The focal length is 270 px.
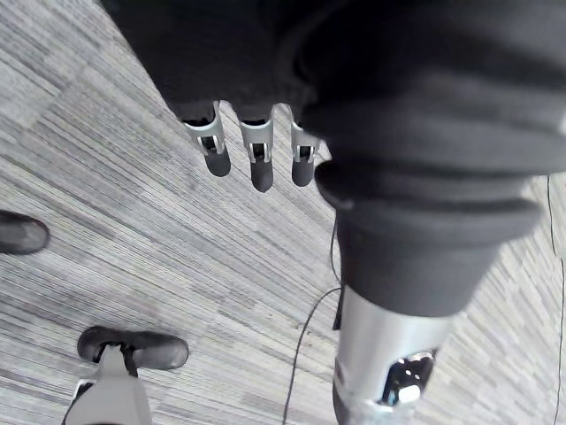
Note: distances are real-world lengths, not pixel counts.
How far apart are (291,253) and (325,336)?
11.46 inches

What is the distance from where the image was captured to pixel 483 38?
4.4 cm

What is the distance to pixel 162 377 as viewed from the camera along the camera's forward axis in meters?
0.571

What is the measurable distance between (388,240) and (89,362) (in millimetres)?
646

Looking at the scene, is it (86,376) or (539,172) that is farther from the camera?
(86,376)

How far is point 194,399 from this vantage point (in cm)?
60.9

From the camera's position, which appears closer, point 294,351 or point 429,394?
point 294,351

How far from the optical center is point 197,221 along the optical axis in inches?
22.69

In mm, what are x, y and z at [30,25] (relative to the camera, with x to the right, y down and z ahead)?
(-422, -321, 422)

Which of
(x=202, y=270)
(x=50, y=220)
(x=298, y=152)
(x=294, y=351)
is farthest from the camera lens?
(x=294, y=351)

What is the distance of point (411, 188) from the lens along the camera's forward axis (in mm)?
60

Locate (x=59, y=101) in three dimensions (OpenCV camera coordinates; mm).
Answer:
(-391, -205, 451)

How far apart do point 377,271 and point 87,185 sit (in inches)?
22.39

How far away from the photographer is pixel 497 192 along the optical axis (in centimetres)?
6.0

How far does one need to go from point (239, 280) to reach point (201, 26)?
0.610m

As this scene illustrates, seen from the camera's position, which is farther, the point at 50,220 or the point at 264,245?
the point at 264,245

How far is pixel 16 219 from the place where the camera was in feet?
1.409

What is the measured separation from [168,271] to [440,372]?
116.6cm

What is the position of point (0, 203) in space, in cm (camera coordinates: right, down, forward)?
(-46.9, -3.2, 42.8)

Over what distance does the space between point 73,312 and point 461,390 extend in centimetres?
150.4

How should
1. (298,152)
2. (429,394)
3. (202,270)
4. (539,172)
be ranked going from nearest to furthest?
(539,172) < (298,152) < (202,270) < (429,394)

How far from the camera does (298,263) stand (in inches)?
28.41

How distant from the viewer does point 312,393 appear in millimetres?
795
